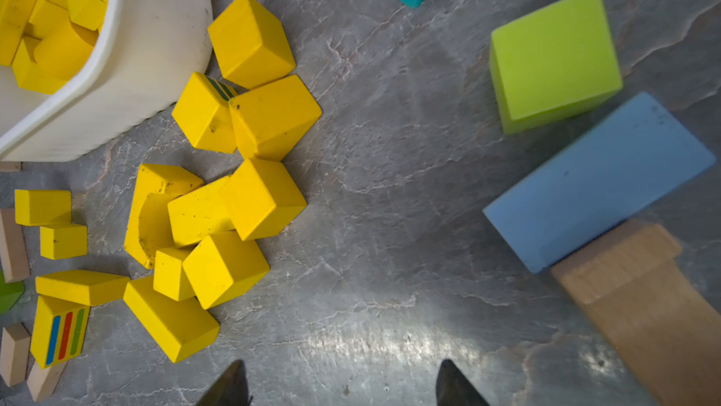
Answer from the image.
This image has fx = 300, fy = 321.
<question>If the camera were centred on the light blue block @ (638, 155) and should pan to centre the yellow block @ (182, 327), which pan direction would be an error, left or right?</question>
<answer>Right</answer>
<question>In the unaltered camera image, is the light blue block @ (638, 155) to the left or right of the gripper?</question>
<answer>Right</answer>
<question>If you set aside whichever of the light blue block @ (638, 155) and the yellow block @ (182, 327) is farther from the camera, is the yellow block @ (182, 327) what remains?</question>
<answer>No</answer>
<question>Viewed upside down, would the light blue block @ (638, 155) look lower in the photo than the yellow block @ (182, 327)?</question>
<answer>Yes</answer>
